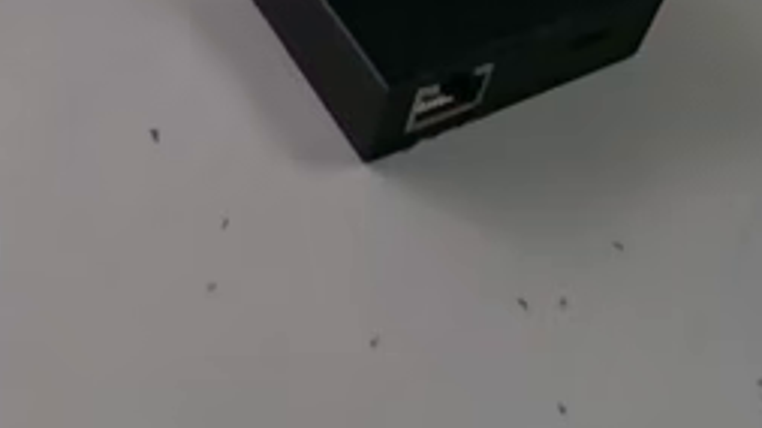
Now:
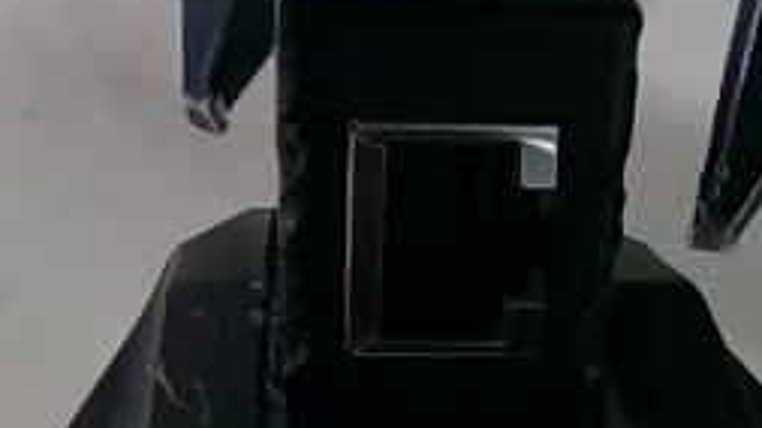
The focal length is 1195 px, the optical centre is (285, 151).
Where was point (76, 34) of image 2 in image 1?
out of view
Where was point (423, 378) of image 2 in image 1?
moved
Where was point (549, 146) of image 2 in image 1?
moved
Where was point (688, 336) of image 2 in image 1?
on the gripper
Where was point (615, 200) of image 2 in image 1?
on the gripper
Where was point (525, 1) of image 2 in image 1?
on the gripper
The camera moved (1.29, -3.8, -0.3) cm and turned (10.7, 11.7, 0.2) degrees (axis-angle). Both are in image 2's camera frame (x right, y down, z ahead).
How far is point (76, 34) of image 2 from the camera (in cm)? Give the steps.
Same point in image 1: out of view, so can't triangulate
Depth by eye: about 27.8 cm
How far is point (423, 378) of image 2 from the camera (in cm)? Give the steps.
Same point in image 1: it moved, so can't triangulate
Depth by eye: about 7.1 cm
